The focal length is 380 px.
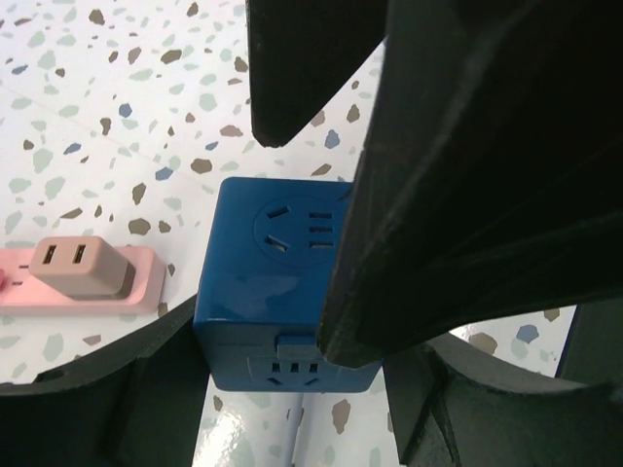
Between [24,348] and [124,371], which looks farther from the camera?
[24,348]

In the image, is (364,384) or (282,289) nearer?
(282,289)

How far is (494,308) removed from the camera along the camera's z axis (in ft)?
0.229

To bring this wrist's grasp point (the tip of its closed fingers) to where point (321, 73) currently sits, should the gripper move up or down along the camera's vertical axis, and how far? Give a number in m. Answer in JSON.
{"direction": "up", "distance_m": 0.079}

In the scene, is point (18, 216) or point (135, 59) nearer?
point (18, 216)

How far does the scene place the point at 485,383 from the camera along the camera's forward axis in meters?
0.063

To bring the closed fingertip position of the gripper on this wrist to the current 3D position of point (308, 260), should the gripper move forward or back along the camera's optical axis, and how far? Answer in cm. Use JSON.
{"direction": "back", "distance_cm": 3.3}

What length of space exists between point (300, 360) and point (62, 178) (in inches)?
12.26

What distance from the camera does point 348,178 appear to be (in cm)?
31.0

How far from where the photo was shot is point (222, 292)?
10.6cm

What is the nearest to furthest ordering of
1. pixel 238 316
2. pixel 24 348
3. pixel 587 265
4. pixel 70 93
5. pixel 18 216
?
pixel 587 265, pixel 238 316, pixel 24 348, pixel 18 216, pixel 70 93

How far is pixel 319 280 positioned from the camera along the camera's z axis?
0.363ft

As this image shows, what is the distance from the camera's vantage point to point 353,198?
54 millimetres

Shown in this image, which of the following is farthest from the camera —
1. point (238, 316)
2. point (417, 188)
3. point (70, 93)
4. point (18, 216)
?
point (70, 93)

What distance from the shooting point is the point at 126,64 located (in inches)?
14.32

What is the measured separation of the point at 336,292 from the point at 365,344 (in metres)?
0.014

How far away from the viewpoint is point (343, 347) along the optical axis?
74mm

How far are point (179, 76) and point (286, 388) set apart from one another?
0.325 metres

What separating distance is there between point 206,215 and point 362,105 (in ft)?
0.541

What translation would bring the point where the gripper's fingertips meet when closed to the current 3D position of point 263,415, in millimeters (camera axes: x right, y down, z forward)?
(-28, 96, 104)

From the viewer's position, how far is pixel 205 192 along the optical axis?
1.025 feet

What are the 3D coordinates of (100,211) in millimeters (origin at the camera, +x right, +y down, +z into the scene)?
(-179, -21, 311)

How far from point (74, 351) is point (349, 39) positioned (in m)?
0.283

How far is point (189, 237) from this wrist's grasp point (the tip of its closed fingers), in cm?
17.9

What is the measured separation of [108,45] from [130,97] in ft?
0.243

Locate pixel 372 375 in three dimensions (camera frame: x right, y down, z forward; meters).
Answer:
(0.018, 0.045, 0.123)

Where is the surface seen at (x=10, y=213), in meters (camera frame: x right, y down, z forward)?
(-0.258, -0.019, 0.315)
